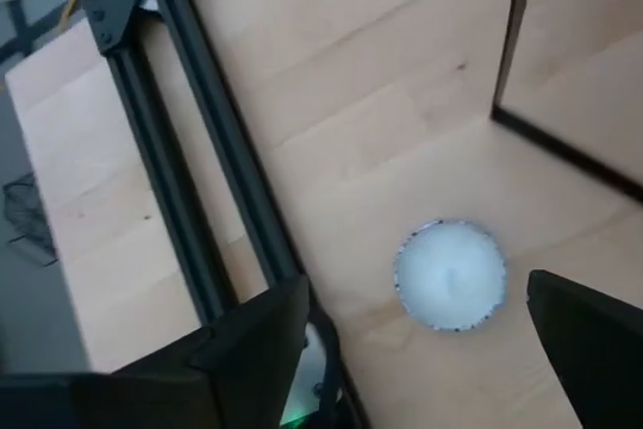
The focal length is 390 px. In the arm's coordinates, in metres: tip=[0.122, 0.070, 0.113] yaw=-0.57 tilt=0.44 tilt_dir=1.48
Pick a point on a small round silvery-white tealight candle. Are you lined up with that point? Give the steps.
Small round silvery-white tealight candle: pixel (448, 274)
Going straight down, the gripper lands at: (438, 261)
Gap right in the picture ≈ 0.006 m
Gap up in the picture ≈ -0.007 m
Picture right, in the arm's axes = (cos(yaw), sin(yaw)) = (cos(-0.57), sin(-0.57)) = (0.842, -0.540)
Picture up, in the arm's axes = (-sin(yaw), cos(yaw)) = (0.540, 0.842)
Move = gap right · picture right + gap up · picture up = 0.006 · (0.842, -0.540) + (-0.007) · (0.540, 0.842) = (0.001, -0.009) m
Goal = tip + move = (0.122, 0.070) + (0.001, -0.009) = (0.123, 0.061) m
Length of the move = √(0.001² + (-0.009)²) = 0.009 m
Lined up (within 0.02 m)? 0.009 < 0.02, so yes
